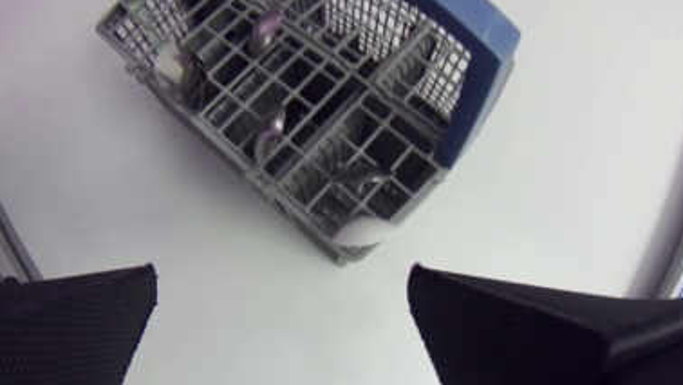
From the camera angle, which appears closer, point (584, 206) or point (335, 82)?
point (335, 82)

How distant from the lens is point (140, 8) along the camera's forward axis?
0.721ft

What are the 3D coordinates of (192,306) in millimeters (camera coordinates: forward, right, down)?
(289, -111, 88)

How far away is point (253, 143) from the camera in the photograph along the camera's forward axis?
192mm

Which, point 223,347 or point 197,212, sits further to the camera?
point 197,212

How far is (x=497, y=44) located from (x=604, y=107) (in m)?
0.319

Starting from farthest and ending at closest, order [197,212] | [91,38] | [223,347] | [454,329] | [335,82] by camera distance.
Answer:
1. [91,38]
2. [197,212]
3. [223,347]
4. [335,82]
5. [454,329]

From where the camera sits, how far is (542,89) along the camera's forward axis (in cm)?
34.6

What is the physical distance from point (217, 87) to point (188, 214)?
137mm

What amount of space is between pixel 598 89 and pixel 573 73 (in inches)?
1.30

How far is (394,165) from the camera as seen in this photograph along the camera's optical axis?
200 millimetres

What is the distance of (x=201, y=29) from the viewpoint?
0.213 metres

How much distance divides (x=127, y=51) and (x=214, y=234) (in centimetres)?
15.2

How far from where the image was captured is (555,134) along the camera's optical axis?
0.335m

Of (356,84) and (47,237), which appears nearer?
(356,84)

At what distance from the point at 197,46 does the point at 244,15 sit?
0.109ft

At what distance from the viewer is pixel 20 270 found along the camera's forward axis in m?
0.260

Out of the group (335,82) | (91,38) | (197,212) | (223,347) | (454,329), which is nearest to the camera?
(454,329)

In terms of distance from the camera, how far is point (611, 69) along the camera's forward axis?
357 mm

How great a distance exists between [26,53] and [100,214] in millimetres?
234

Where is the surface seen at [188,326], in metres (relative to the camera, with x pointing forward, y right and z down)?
(0.285, -0.113, 0.103)

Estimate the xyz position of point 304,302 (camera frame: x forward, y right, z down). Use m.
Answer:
(0.294, -0.026, 0.081)

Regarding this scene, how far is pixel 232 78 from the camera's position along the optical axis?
0.212 metres
